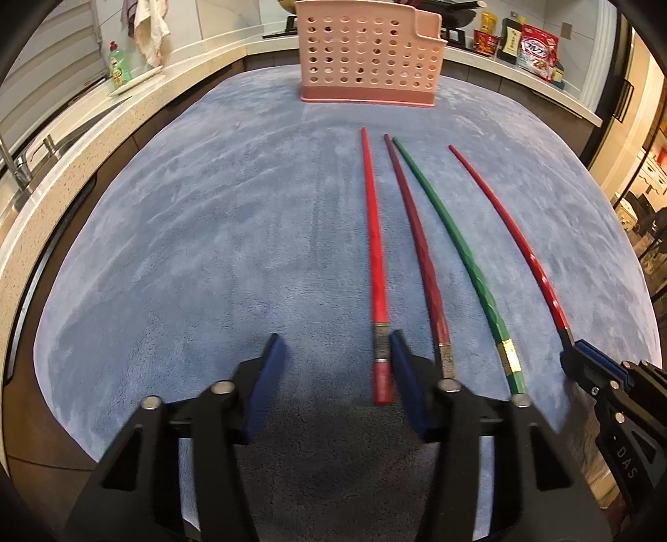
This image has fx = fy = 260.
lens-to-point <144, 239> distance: 6 in
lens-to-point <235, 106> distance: 11 in
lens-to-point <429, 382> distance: 3 in
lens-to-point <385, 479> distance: 3 in
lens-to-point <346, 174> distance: 7 in
